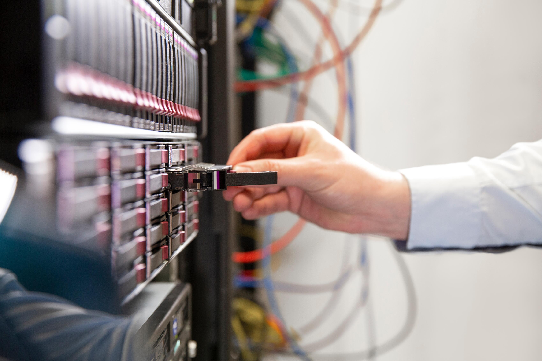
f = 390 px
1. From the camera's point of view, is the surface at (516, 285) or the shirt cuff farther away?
The surface at (516, 285)
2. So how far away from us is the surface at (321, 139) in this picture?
~0.304 m
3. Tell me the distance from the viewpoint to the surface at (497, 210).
~0.321 m
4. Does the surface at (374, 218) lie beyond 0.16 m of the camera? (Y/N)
Y
